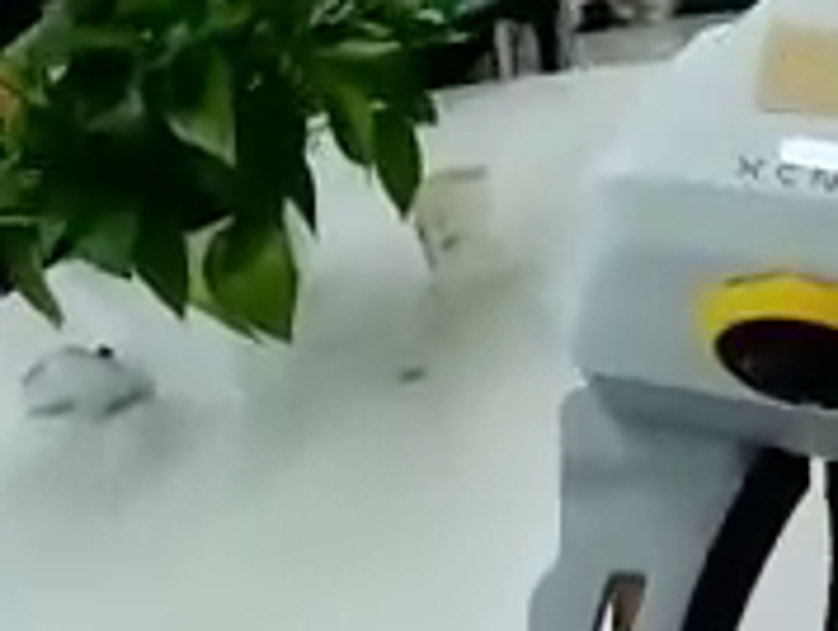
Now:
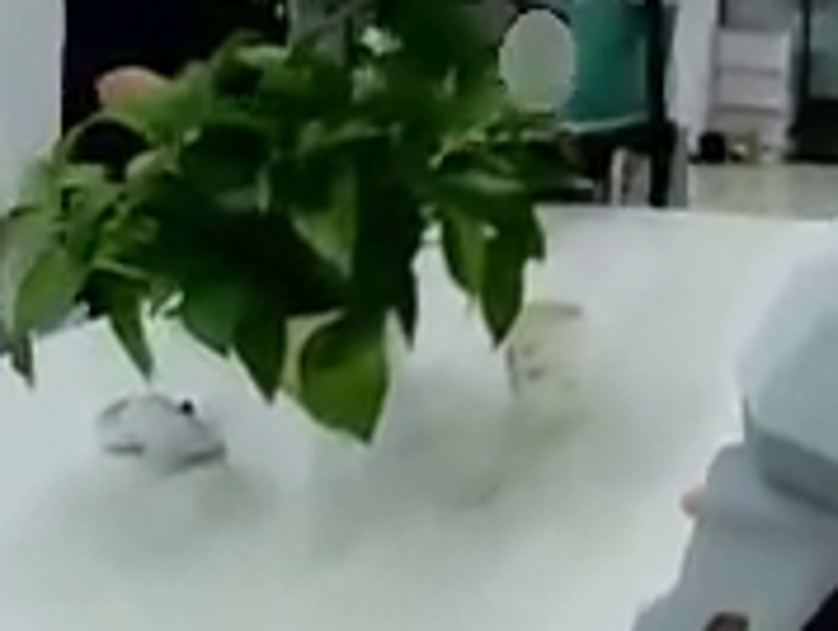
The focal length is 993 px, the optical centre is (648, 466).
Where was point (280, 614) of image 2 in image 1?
[230, 532]
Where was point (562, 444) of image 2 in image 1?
[489, 306]
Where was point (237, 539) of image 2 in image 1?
[174, 468]
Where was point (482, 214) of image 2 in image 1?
[366, 86]
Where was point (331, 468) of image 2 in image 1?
[256, 375]
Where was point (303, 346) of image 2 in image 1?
[204, 256]
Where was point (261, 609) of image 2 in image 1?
[211, 532]
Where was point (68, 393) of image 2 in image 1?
out of view
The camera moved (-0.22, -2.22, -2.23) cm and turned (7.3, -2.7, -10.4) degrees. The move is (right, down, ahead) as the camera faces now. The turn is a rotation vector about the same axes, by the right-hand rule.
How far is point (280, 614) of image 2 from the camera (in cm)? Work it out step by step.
In image 1: (230, 532)
Lens distortion: too large to triangulate
Depth: about 52.4 cm
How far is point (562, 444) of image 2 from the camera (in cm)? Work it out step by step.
In image 1: (489, 306)
Lens distortion: small
Corrected for the turn = (489, 306) rotated by (-7.3, 2.7, 10.4) degrees = (558, 413)
Disparity in y = 413 - 444 = -31 px
Pixels from centre = 413 - 466 = -53 px
Depth = (focal length * move down - pixels from centre * move ahead) / disparity = (993 * (-2.22) - (-53) * (-2.23)) / (-31) = (-2204.46 - 118.19) / (-31) = -2322.65 / (-31) = 74.9 cm
